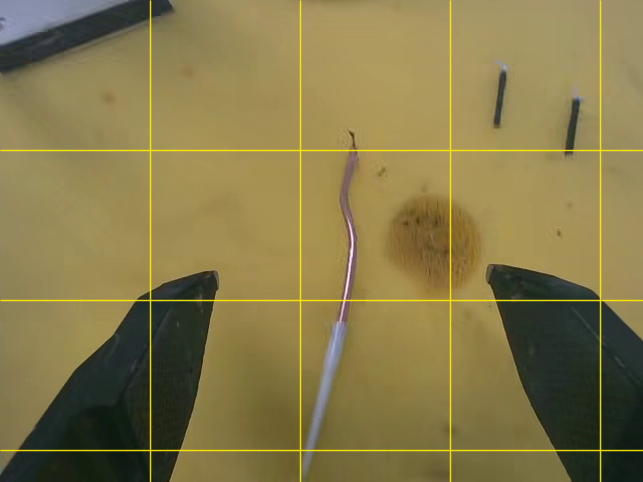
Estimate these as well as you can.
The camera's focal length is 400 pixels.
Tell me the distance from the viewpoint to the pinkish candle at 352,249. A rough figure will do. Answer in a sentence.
The pinkish candle at 352,249 lies at roughly 0.14 meters from the camera.

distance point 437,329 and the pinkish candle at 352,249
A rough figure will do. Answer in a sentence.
The segment joining point 437,329 and the pinkish candle at 352,249 has a length of 0.04 meters.

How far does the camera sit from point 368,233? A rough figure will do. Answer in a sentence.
Measured from the camera, point 368,233 is 0.14 meters away.

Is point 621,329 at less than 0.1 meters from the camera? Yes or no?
yes

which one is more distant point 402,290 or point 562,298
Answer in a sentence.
Of point 402,290 and point 562,298, the one with the larger depth is point 402,290.

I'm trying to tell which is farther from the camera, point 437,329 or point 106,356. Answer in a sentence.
Measured from the camera, the farther of point 437,329 and point 106,356 is point 437,329.

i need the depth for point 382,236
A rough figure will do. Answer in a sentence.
The distance from the camera to point 382,236 is 0.14 meters.

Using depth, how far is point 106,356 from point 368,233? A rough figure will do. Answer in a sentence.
Measured in 3D, the distance from point 106,356 to point 368,233 is 0.09 meters.

